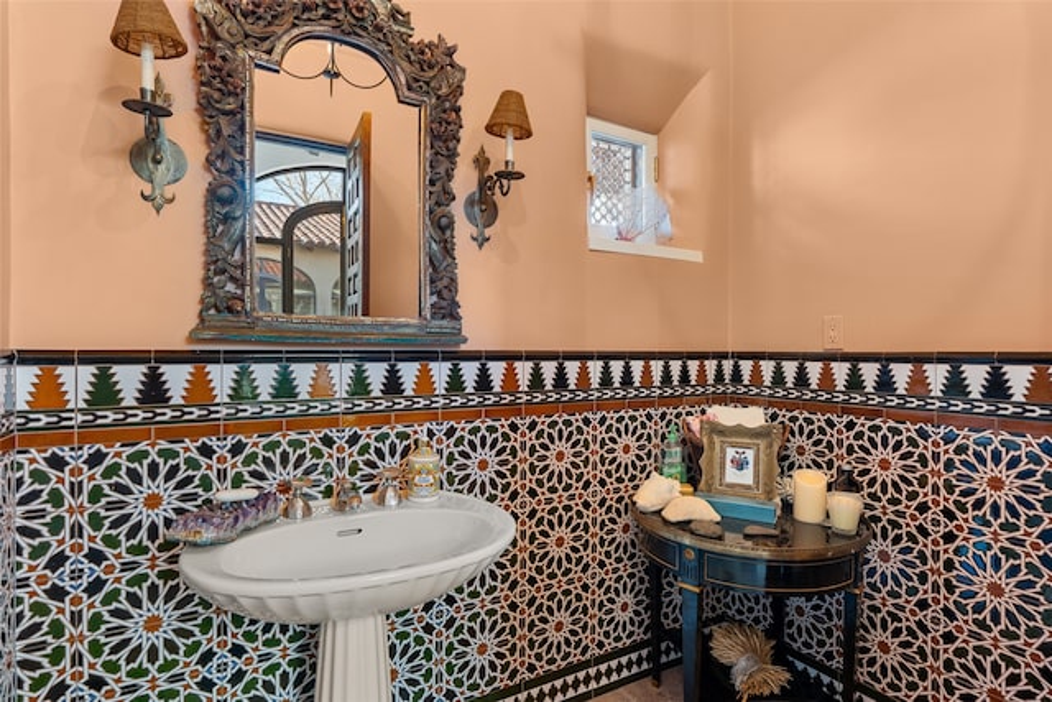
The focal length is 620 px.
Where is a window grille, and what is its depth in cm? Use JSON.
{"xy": [612, 176], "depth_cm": 181.2}
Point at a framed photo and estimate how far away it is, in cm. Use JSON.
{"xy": [740, 459], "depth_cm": 148.2}
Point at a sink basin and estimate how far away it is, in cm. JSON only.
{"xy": [350, 561], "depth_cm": 117.9}
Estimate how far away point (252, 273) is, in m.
1.17
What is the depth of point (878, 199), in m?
1.43
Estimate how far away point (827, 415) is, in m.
1.54
